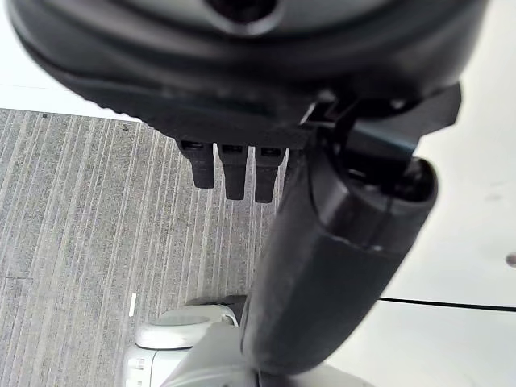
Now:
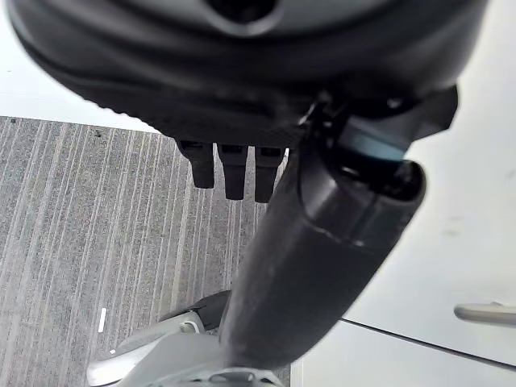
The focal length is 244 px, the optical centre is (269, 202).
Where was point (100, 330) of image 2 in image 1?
[130, 314]
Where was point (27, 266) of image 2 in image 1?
[61, 253]
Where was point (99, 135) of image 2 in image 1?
[126, 129]
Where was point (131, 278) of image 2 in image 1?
[159, 265]
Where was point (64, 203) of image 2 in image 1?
[94, 194]
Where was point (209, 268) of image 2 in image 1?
[232, 256]
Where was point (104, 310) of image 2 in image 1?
[134, 295]
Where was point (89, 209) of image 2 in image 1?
[118, 199]
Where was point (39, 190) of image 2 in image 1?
[71, 181]
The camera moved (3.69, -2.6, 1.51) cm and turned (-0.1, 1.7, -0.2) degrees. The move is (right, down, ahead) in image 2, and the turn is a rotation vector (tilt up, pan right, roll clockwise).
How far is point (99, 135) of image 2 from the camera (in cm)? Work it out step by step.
Same point in image 1: (126, 129)
Lens distortion: small
With the camera's turn undone = (126, 129) rotated by (0.1, -1.7, 0.2) degrees = (116, 127)
Shift in x = 116 - 99 = 17 px
Pixels from centre = 116 - 269 = -153 px
Depth = (focal length * move right - pixels from centre * move ahead) / shift = (244 * 3.69 - (-153) * 1.51) / 17 = (900.36 - (-231.03)) / 17 = 1131.39 / 17 = 66.6 cm
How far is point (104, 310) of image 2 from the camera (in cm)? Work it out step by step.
Same point in image 1: (134, 295)
Lens distortion: small
With the camera's turn undone = (134, 295) rotated by (0.1, -1.7, 0.2) degrees = (124, 296)
Shift in x = 124 - 104 = 20 px
Pixels from centre = 124 - 269 = -145 px
Depth = (focal length * move right - pixels from centre * move ahead) / shift = (244 * 3.69 - (-145) * 1.51) / 20 = (900.36 - (-218.95)) / 20 = 1119.31 / 20 = 56.0 cm
